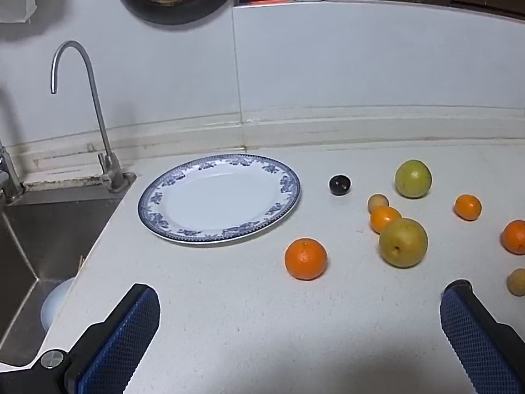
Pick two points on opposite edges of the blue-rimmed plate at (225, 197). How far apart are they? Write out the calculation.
Real size ≈ 22.0 cm
Edge pixels: (138, 209), (300, 188)
Size in the image = √((300 − 138)² + (209 − 188)²) = 163 px
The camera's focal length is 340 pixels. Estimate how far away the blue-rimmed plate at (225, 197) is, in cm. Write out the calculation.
Distance = focal length × real size ÷ size in the image = 340 × 22.0 ÷ 163 = 45.9 cm
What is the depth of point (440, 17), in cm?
51.6
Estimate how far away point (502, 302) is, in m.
0.279
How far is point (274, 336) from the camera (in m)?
0.270
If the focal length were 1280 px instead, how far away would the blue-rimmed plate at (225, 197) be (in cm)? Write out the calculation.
Distance = focal length × real size ÷ size in the image = 1280 × 22.0 ÷ 163 = 172.8 cm
